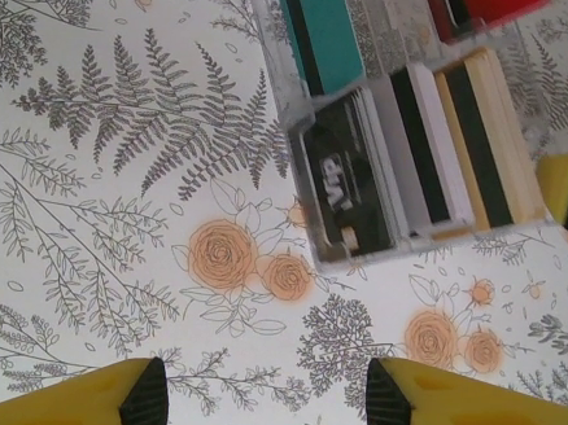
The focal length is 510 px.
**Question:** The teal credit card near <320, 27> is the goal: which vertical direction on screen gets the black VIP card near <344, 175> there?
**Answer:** Up.

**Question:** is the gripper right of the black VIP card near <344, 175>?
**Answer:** No.

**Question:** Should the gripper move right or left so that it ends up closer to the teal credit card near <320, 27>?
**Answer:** Right.

